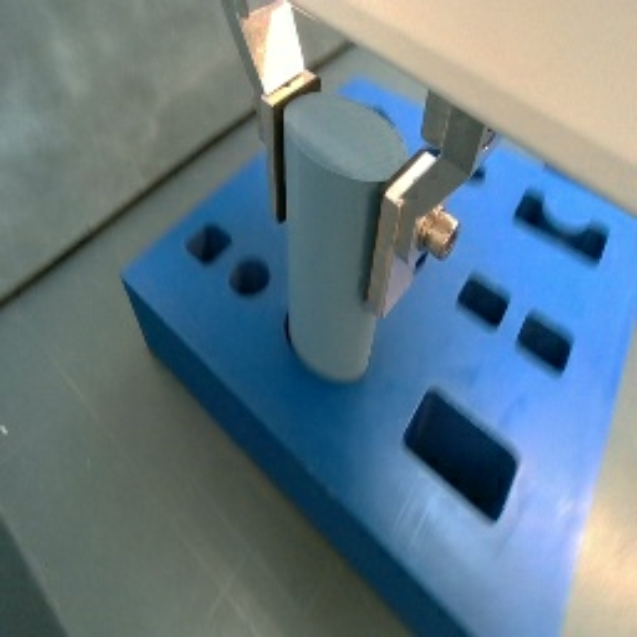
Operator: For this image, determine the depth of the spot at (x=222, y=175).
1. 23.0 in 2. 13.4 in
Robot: 2
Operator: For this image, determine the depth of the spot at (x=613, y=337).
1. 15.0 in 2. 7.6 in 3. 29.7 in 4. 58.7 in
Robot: 2
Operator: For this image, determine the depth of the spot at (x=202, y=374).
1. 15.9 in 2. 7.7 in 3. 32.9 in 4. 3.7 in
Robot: 2
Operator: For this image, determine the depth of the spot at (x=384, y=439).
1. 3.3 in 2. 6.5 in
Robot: 2
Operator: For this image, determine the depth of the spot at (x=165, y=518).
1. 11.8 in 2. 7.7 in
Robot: 2
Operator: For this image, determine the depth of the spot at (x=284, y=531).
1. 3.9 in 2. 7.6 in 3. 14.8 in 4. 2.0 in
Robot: 2
